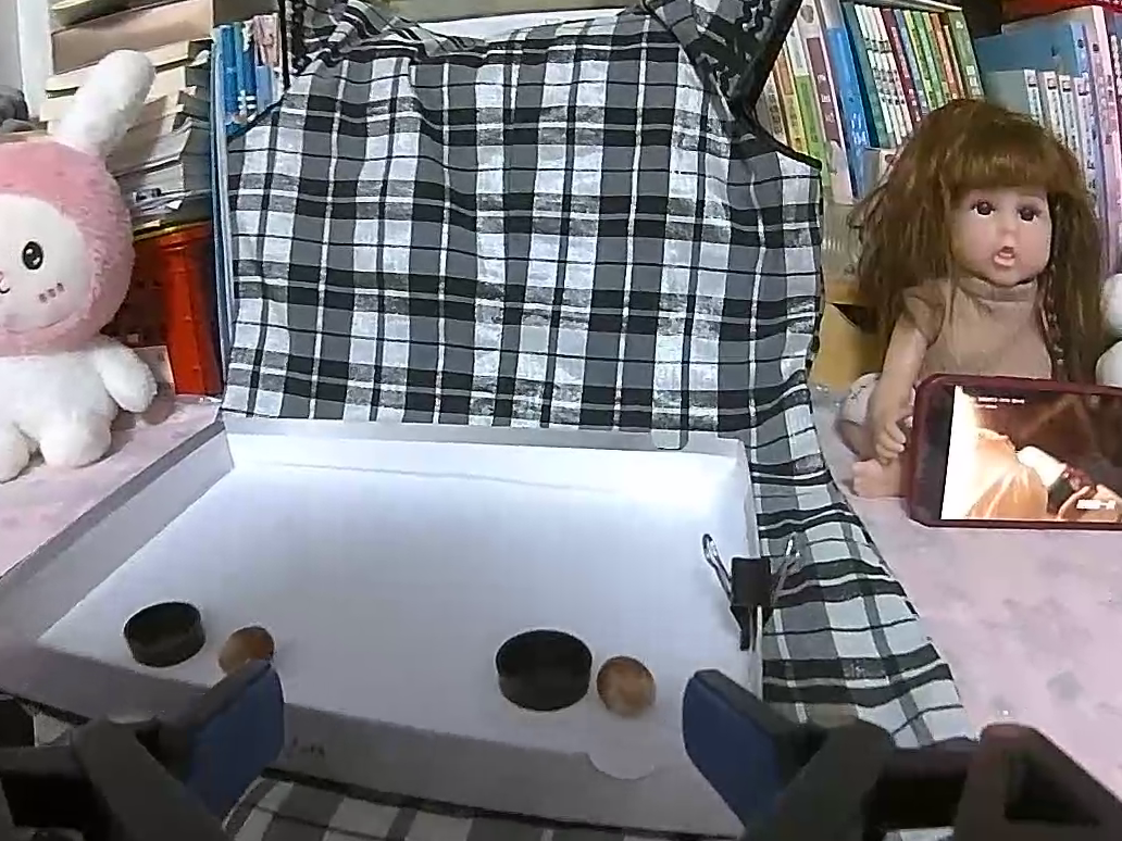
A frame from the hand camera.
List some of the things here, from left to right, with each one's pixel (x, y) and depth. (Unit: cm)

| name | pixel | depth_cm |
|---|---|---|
| black round cap | [162, 634] | 31.3 |
| brown wooden ball | [247, 644] | 29.9 |
| black round cap | [537, 670] | 28.3 |
| brown wooden ball | [624, 685] | 26.9 |
| black binder clip | [752, 588] | 28.4 |
| brown-haired doll | [981, 239] | 38.7 |

